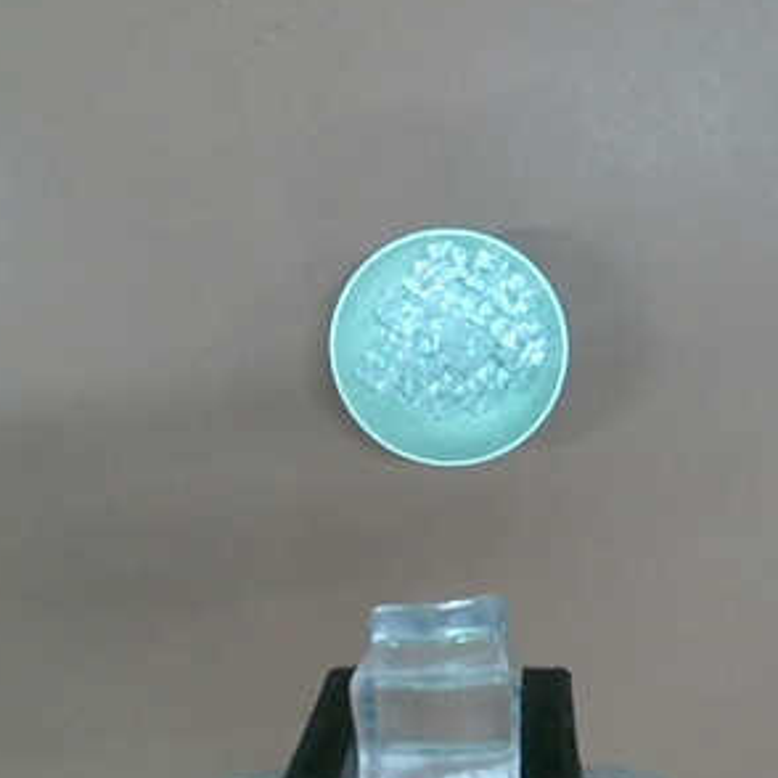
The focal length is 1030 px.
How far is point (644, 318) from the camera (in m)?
0.618
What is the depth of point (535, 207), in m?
0.613
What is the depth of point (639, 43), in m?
0.598
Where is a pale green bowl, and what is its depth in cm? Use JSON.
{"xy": [355, 403], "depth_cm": 58.9}
